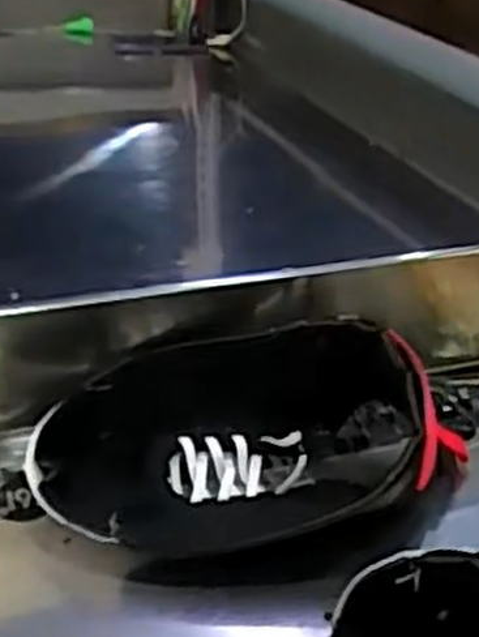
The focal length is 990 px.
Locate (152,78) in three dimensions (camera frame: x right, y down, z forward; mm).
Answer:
(-168, -460, 1888)

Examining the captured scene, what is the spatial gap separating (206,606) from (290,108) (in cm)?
113.2

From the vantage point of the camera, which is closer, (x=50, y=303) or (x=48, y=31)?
(x=50, y=303)

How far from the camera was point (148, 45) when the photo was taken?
1.782 meters

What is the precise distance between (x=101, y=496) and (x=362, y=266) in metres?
0.232

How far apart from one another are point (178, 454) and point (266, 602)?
0.116m

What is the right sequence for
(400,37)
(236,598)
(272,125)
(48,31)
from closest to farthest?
1. (236,598)
2. (400,37)
3. (272,125)
4. (48,31)

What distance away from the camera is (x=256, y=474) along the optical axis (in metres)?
0.633

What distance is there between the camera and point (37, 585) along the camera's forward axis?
54.1 cm

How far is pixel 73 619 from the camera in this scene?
522mm

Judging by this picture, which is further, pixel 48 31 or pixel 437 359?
pixel 48 31

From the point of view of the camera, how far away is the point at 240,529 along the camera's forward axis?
0.548 metres

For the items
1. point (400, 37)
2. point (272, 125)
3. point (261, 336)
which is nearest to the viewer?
point (261, 336)

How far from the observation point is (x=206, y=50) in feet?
5.676

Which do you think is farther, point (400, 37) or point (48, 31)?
point (48, 31)

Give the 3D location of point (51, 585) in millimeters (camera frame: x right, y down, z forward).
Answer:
(-101, 144, 542)

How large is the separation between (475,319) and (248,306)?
0.633 ft

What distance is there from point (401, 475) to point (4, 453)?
0.249m

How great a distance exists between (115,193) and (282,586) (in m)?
0.617

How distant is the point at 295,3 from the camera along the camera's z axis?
151.6 centimetres

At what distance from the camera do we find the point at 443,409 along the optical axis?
0.711 meters

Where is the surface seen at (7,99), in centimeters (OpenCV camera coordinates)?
(-45.2, -42.6, 192.9)

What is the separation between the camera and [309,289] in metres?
0.660
